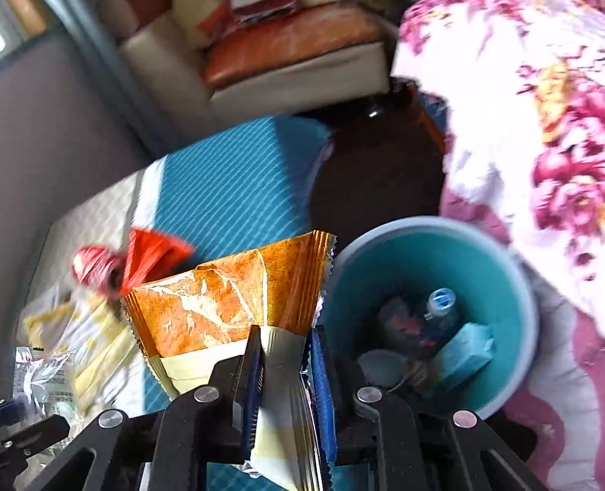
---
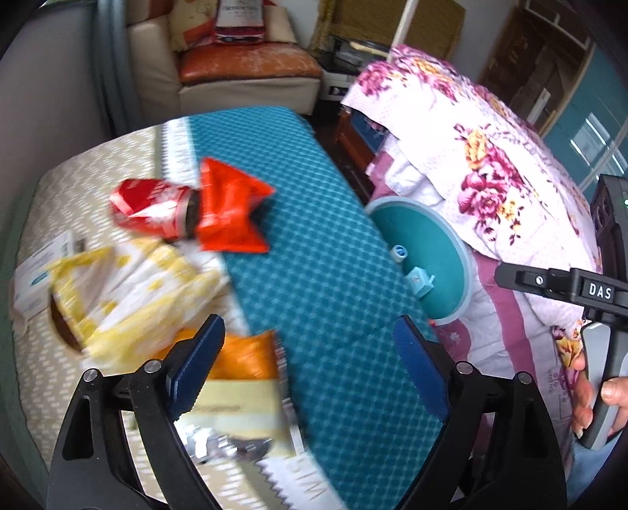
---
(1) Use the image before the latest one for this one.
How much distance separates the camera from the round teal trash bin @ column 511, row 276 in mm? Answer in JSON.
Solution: {"answer_mm": 281}
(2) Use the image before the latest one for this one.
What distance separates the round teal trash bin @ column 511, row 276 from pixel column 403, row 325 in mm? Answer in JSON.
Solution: {"answer_mm": 180}
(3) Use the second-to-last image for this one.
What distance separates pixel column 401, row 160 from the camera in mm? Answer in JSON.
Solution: {"answer_mm": 1057}
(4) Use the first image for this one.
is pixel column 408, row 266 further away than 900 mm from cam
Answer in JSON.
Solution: {"answer": false}
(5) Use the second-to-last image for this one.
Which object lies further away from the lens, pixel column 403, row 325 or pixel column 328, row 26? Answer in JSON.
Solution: {"answer": "pixel column 328, row 26"}
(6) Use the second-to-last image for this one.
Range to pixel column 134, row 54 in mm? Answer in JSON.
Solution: {"answer_mm": 794}
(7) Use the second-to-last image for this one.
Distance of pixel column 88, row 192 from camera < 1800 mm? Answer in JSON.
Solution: {"answer": true}
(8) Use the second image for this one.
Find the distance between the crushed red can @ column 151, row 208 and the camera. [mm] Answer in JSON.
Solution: {"answer_mm": 189}
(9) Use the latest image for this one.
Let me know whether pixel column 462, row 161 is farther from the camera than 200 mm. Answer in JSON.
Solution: {"answer": true}
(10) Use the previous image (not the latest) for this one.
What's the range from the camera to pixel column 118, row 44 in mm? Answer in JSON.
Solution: {"answer_mm": 775}
